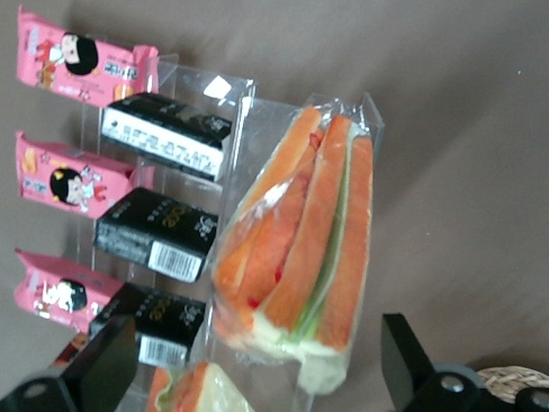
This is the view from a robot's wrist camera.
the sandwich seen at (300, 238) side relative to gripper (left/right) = right
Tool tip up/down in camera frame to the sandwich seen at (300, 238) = up
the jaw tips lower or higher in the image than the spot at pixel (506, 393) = higher
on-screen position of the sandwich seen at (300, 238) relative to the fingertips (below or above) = above
